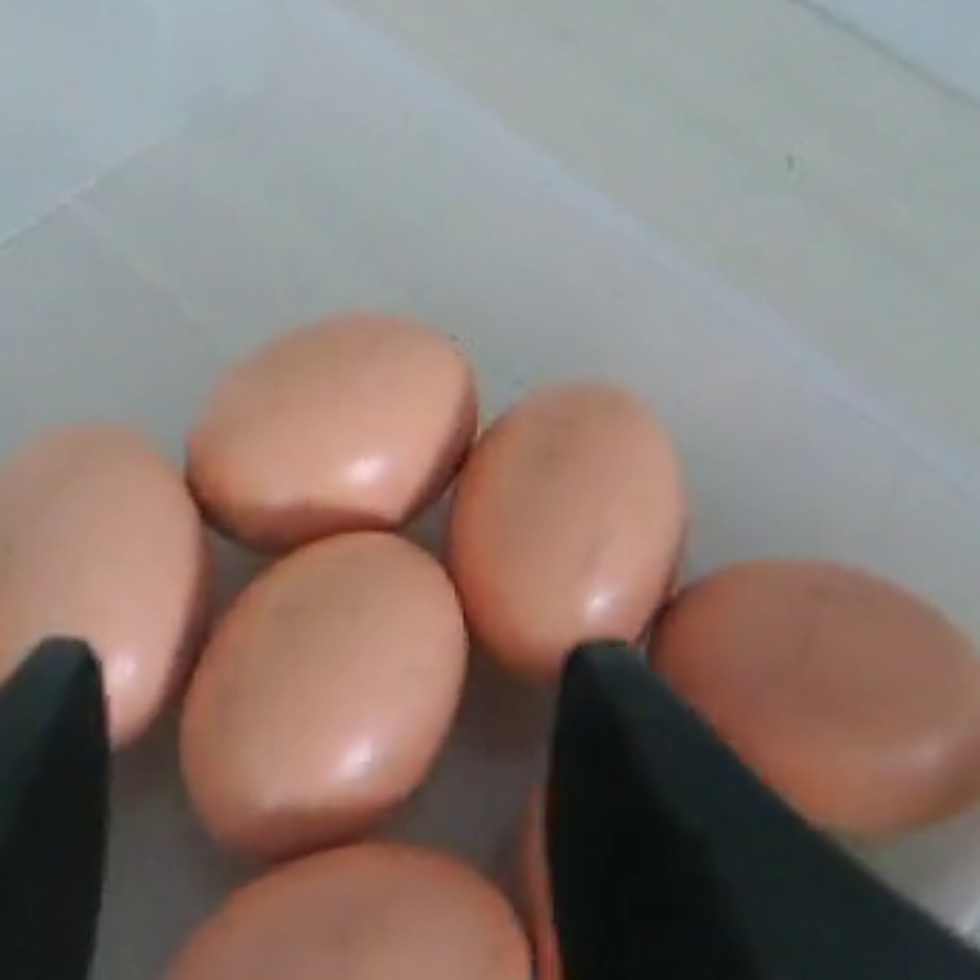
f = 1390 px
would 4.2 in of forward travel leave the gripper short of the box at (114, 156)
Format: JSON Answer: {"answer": true}
